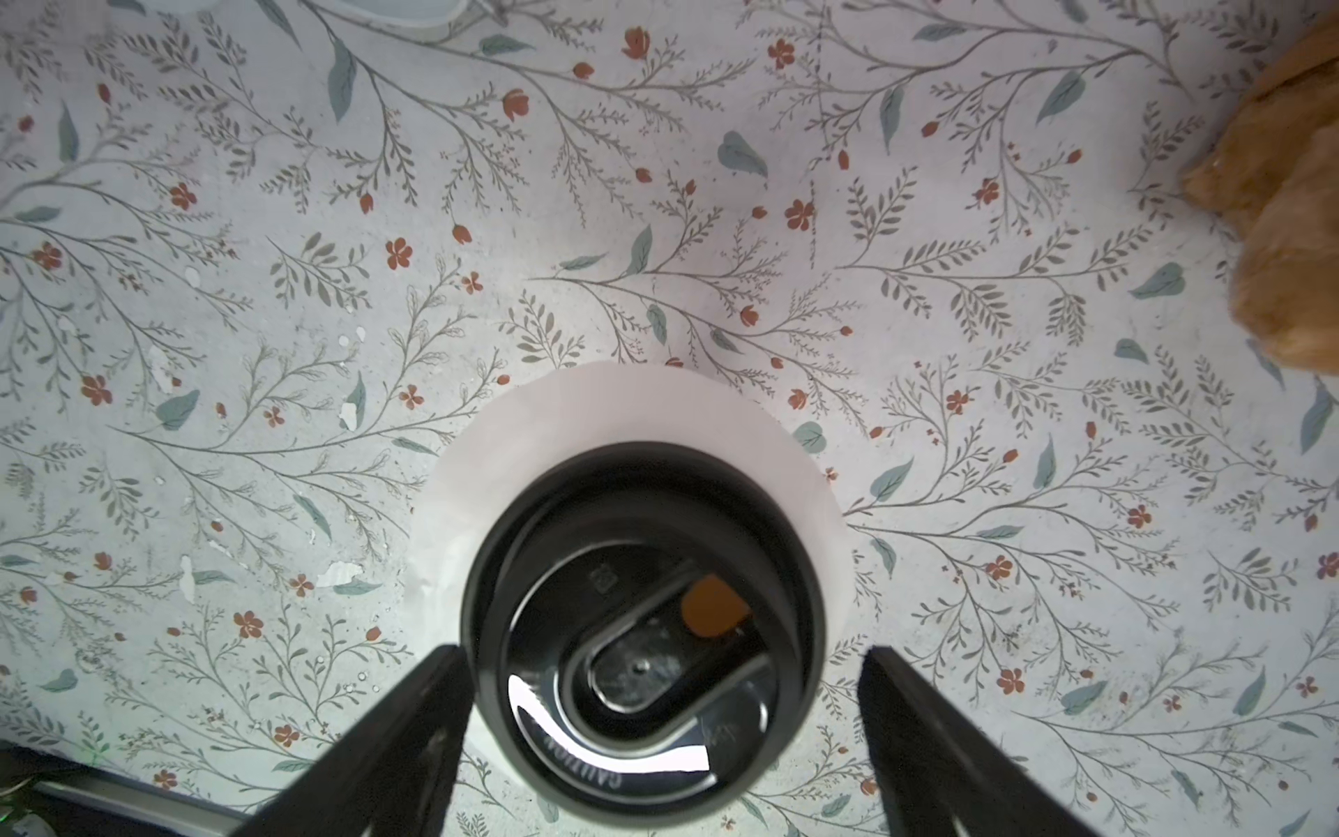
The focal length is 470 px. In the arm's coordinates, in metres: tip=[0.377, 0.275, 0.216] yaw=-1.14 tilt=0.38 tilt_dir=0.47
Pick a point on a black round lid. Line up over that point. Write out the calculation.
Black round lid: at (639, 710)
Spot straight below the gripper: (667, 644)
Error right in the image ≈ -0.006 m
Error up in the image ≈ -0.015 m
Image right, in the arm's axes = (cos(yaw), sin(yaw)) = (cos(-1.14), sin(-1.14)) = (0.418, -0.909)
Image up, in the arm's axes = (-sin(yaw), cos(yaw)) = (0.909, 0.418)
Move = error right × image right + error up × image up = -0.006 × (0.418, -0.909) + (-0.015) × (0.909, 0.418) = (-0.016, -0.001) m
New position = tip + move = (0.377, 0.275) + (-0.016, -0.001) = (0.361, 0.274) m
Distance to move = √((-0.016)² + (-0.001)²) = 0.016 m
Lined up before moving (within 0.02 m)? 0.016 < 0.02, so yes
